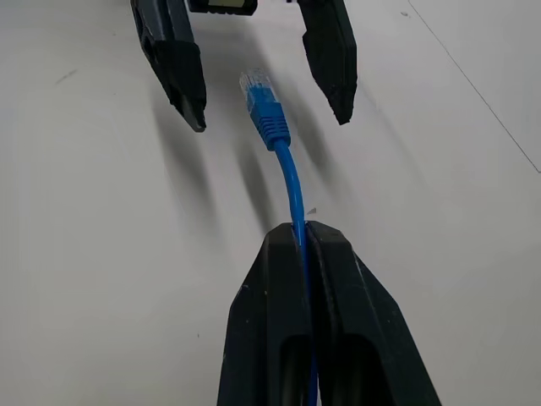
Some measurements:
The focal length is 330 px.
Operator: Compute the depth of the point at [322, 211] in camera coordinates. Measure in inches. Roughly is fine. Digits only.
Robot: 8
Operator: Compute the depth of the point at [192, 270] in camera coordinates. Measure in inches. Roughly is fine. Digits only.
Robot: 6
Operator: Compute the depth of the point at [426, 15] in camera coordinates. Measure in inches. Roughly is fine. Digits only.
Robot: 15
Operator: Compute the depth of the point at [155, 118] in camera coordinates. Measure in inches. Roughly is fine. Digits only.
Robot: 7
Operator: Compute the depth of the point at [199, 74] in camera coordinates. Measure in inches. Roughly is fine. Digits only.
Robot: 5
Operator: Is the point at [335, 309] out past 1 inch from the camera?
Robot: yes
